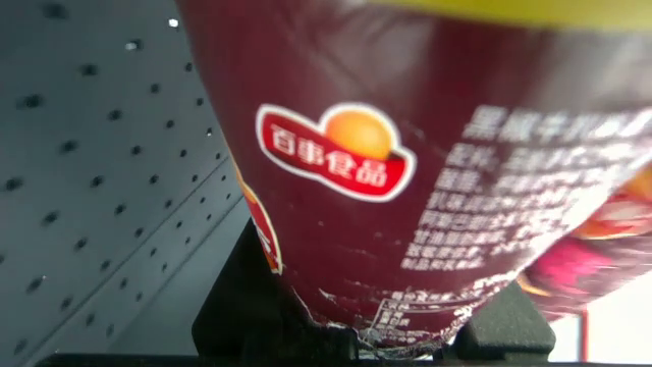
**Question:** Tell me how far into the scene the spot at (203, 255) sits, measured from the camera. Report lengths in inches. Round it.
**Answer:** 11 in

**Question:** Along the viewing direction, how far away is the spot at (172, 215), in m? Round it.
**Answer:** 0.23 m

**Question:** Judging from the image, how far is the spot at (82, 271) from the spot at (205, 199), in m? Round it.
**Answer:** 0.09 m

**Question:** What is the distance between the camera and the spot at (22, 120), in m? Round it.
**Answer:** 0.12 m

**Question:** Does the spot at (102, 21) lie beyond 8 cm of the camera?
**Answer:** yes

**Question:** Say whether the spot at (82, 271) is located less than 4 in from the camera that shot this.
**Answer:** no

